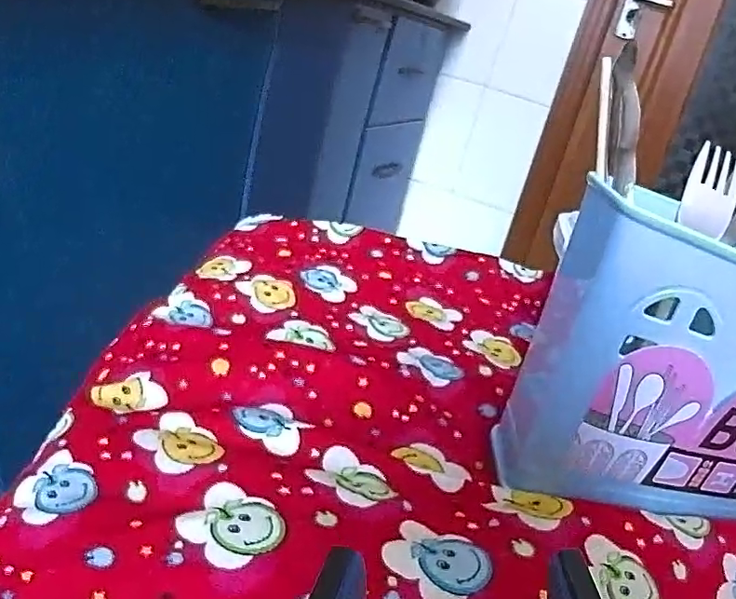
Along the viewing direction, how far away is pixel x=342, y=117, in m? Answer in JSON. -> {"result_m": 0.991}
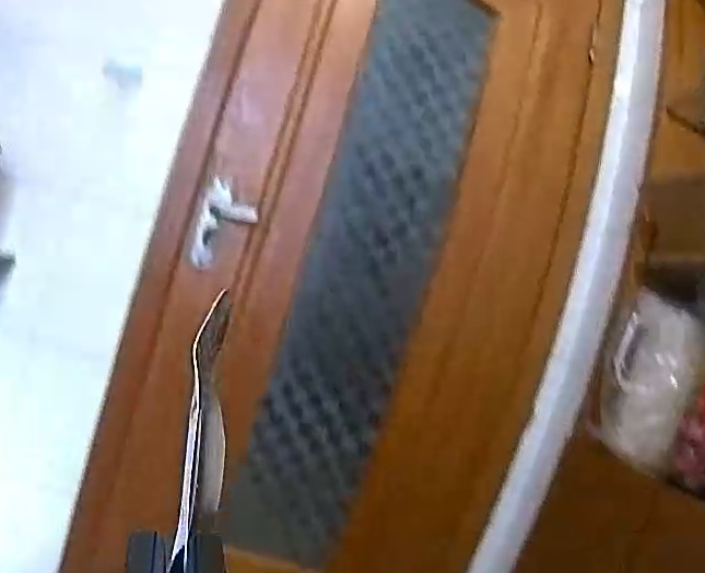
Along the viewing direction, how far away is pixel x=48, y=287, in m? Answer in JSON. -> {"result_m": 1.239}
